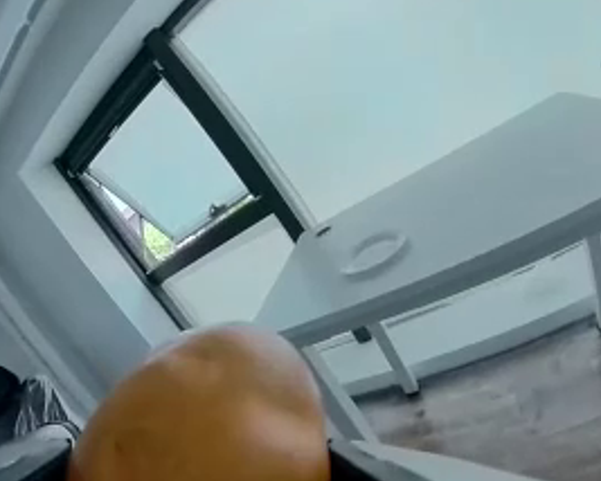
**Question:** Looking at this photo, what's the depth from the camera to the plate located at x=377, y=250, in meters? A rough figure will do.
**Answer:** Approximately 0.73 m.

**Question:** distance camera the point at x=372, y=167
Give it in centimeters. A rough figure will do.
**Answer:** It's 144 cm away.

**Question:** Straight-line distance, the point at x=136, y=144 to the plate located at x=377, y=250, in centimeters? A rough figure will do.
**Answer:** It comes to 140 cm.

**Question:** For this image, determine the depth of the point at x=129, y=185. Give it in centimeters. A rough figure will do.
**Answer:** It's about 170 cm away.

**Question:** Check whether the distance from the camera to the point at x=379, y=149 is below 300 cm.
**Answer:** yes

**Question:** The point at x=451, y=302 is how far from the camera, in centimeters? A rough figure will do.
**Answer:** 157 cm, roughly.

